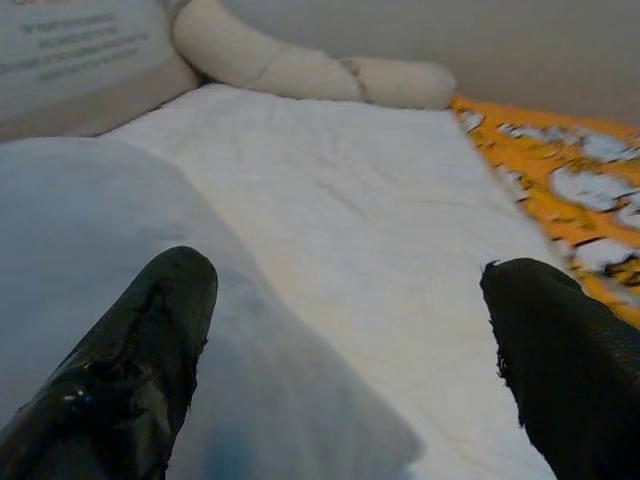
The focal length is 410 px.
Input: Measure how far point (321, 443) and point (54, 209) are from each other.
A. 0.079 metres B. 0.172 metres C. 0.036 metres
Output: B
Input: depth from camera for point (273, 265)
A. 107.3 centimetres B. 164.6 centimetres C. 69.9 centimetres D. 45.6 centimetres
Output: D
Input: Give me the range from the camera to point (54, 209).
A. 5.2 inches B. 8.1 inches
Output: B
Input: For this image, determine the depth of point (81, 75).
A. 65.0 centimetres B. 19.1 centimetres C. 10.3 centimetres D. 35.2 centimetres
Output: A
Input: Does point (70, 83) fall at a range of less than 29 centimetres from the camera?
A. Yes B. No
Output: B
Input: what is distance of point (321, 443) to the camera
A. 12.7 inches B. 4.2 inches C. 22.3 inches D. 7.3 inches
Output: D
